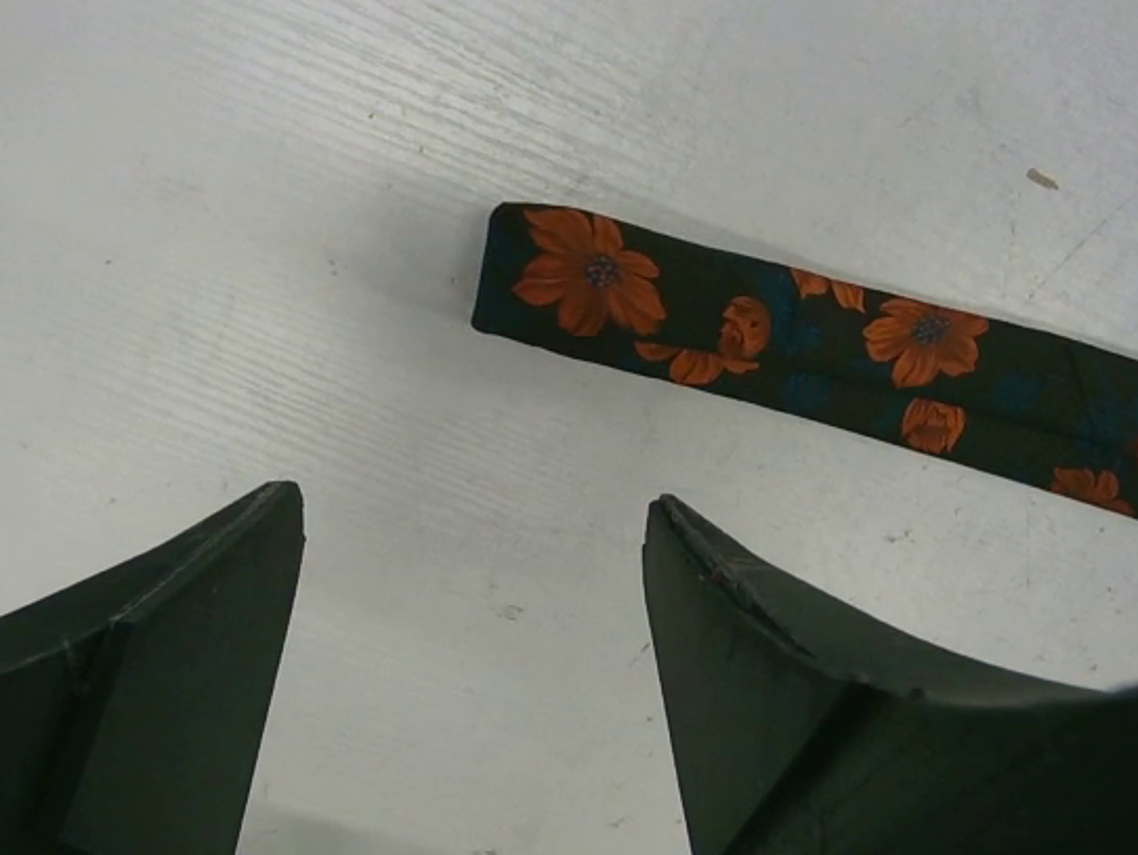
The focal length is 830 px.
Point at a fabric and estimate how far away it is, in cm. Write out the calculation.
Position in the image: (1050, 412)
Edge pixels: (818, 419), (856, 285)
Apparent span = √((856 - 818)² + (419 - 285)²) = 139 px
Physical span ≈ 4.7 cm
Distance = focal length · physical span / apparent span = 830 · 4.7 / 139 = 28.1 cm
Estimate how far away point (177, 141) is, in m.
0.249
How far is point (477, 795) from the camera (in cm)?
31.8
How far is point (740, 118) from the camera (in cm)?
25.9
